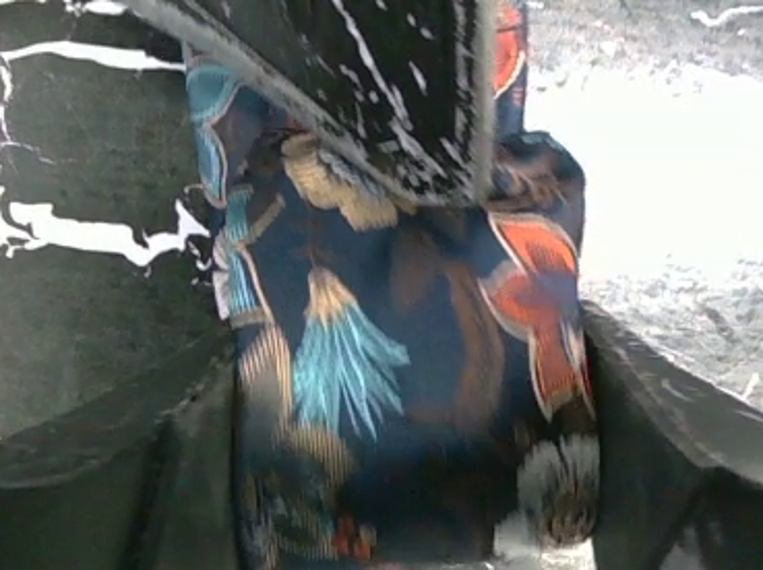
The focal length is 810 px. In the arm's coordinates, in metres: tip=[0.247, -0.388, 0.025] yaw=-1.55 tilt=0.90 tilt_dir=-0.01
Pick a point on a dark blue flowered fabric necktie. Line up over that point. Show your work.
Dark blue flowered fabric necktie: pixel (416, 422)
Spot straight below the gripper: (435, 318)
Error right in the image ≈ -0.003 m
Error up in the image ≈ -0.010 m
Image right, in the arm's axes = (cos(yaw), sin(yaw)) = (cos(-1.55), sin(-1.55)) = (0.021, -1.000)
Image up, in the arm's axes = (-sin(yaw), cos(yaw)) = (1.000, 0.021)
Move = error right × image right + error up × image up = -0.003 × (0.021, -1.000) + (-0.010) × (1.000, 0.021) = (-0.010, 0.003) m
New position = tip + move = (0.247, -0.388) + (-0.010, 0.003) = (0.237, -0.385) m
Distance to move = √((-0.010)² + 0.003²) = 0.010 m
Lined up already (within 0.02 m)? 0.010 < 0.02, so yes
